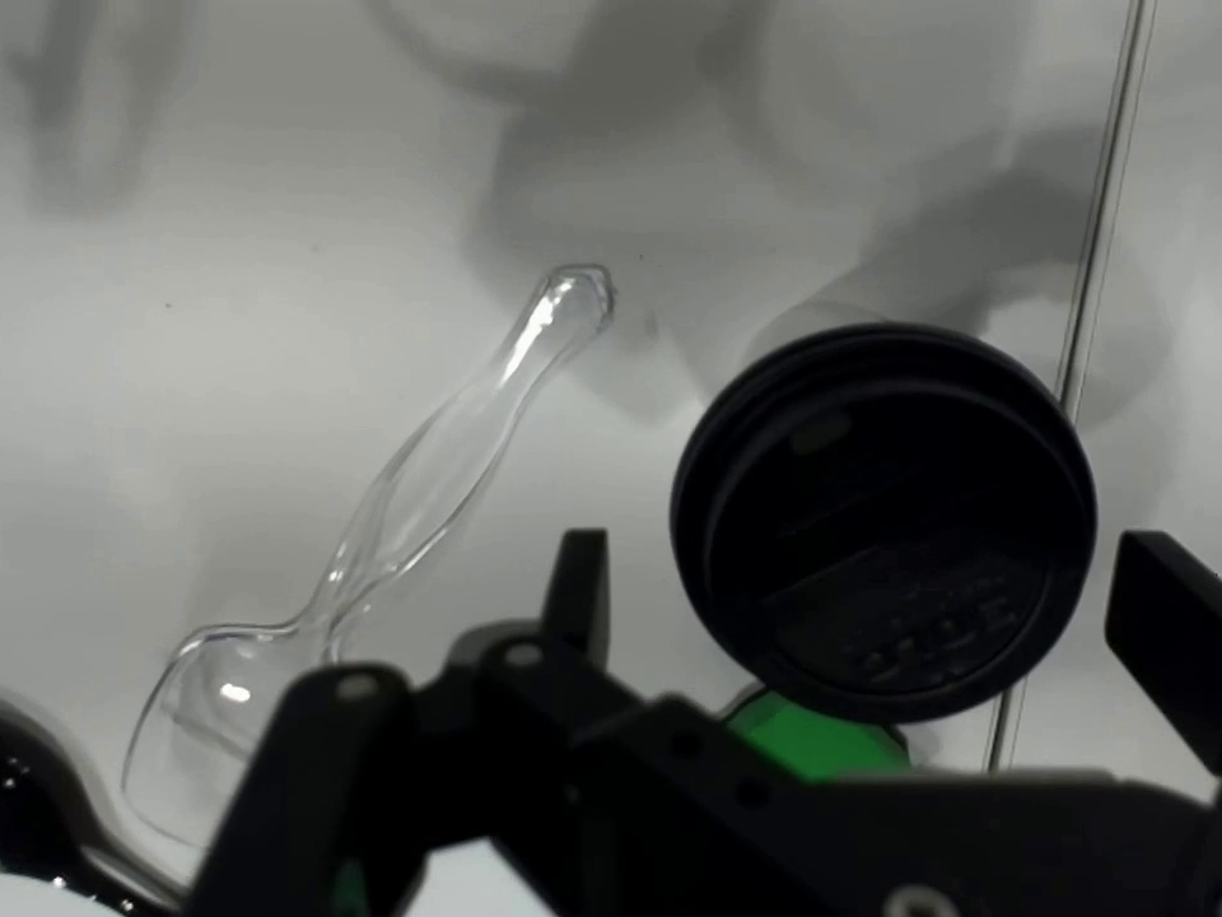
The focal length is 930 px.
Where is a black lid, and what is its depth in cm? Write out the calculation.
Pixel: (885, 522)
Edges: (671, 524), (1096, 524)
Apparent span = 1096 - 671 = 425 px
Physical span ≈ 7.4 cm
Distance from the camera = focal length * physical span / apparent span = 930 * 7.4 / 425 = 16.2 cm
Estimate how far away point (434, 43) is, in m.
0.235
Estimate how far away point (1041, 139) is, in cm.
24.1
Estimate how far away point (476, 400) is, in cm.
26.9
